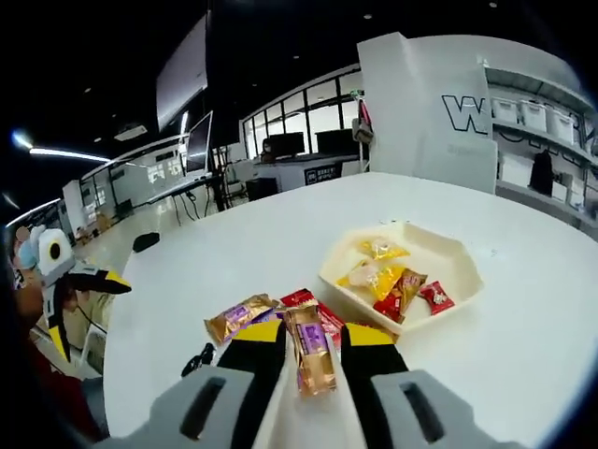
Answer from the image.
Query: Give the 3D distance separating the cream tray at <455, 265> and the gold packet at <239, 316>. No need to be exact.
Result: 29 cm
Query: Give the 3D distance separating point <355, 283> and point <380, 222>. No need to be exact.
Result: 23 cm
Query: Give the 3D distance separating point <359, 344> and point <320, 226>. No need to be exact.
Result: 35 cm
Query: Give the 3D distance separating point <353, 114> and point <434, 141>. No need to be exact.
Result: 164 cm
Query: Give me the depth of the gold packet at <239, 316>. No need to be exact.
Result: 19 cm
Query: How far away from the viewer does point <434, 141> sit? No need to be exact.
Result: 179 cm
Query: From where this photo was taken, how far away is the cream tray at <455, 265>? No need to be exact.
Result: 22 cm
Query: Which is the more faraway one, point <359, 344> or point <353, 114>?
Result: Point <353, 114>
